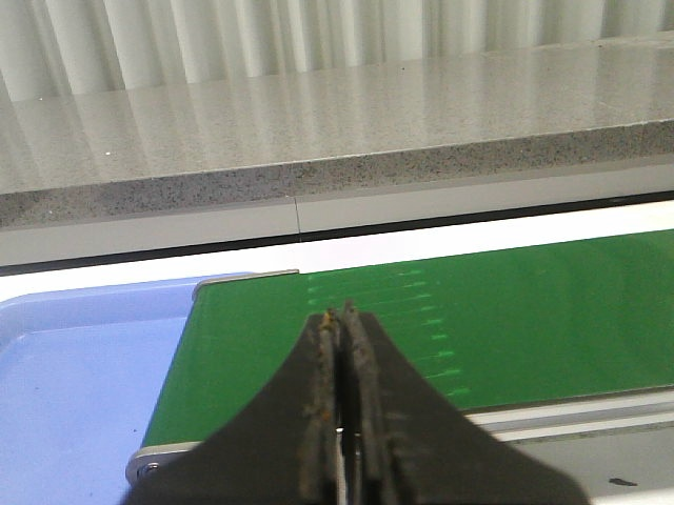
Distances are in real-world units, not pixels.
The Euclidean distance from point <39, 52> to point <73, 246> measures 25.0 inches.
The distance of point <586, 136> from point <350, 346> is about 20.7 inches.
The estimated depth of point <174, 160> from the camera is 23.1 inches.
